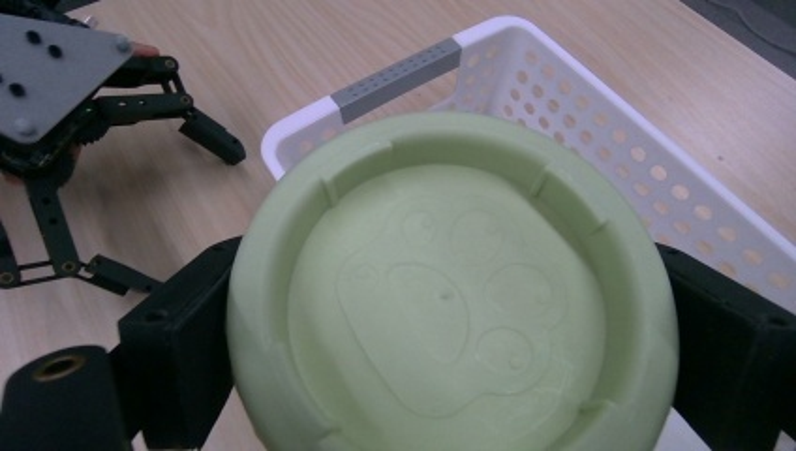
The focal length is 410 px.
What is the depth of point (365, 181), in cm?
8.6
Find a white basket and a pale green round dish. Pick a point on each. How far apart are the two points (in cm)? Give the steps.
White basket: pixel (522, 83), depth ≈ 25.9 cm
Pale green round dish: pixel (451, 312), depth ≈ 7.5 cm
Gap in the image plane ≈ 12.7 cm
Depth gap = 25.9 - 7.5 = 18.4 cm
Straight-line distance = √(gap in the image plane² + depth gap²) = √(12.7² + 18.4²) = 22.4 cm
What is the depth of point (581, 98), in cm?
22.8
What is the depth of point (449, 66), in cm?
23.4
